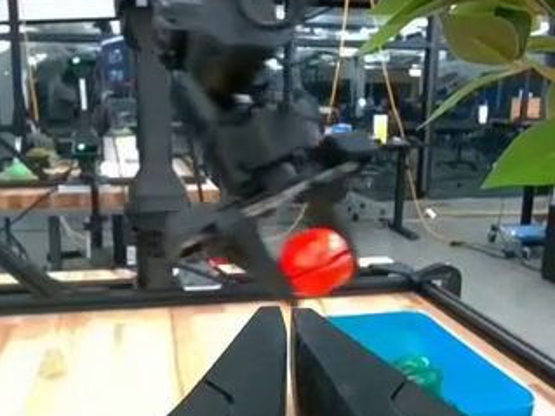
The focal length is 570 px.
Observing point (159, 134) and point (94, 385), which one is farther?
point (159, 134)

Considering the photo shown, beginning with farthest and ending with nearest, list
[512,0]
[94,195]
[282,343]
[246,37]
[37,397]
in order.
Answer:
[94,195] > [37,397] > [246,37] > [512,0] > [282,343]

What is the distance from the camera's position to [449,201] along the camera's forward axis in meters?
5.522

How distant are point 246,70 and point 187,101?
0.066m

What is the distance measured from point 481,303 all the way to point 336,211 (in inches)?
120.90

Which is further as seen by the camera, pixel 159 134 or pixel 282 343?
pixel 159 134

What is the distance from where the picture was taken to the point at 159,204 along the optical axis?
0.709 metres

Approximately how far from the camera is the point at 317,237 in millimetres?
420

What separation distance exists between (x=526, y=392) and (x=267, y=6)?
13.07 inches

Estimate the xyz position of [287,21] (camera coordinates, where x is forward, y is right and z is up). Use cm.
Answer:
(40.8, 0.7, 13.2)

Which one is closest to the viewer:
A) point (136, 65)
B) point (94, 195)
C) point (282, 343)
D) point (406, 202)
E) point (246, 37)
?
point (282, 343)

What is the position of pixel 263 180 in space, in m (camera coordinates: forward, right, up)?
(0.427, -0.011, 0.021)

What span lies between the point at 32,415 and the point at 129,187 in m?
0.336

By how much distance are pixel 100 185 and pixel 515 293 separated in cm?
271.6

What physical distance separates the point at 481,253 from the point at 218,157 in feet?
13.819

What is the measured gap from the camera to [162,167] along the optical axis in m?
0.700

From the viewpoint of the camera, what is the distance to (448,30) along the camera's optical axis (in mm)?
198

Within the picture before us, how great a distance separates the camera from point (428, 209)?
213.37 inches

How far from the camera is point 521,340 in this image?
634 mm

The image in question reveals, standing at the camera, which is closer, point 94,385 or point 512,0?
point 512,0

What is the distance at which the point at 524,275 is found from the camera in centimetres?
380.5

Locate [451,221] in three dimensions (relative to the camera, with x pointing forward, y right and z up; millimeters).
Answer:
(5311, 1592, -132)

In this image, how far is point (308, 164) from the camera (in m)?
0.442
